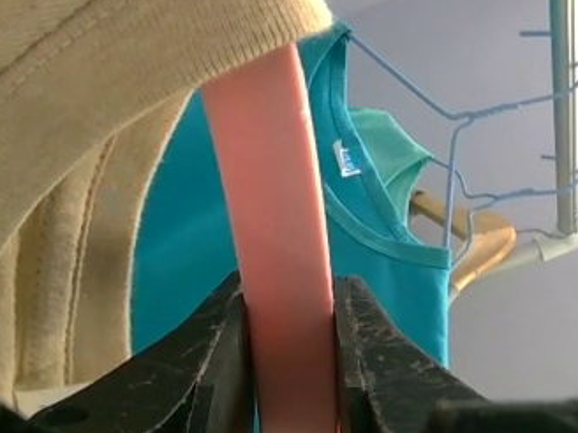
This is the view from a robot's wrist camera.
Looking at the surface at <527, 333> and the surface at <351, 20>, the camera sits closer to the surface at <527, 333>.
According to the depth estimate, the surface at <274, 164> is 10.7 centimeters from the camera.
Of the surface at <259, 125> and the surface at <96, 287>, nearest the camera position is the surface at <259, 125>.
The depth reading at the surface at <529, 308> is 74.8 centimeters.
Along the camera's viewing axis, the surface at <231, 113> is 10.3 centimeters out.
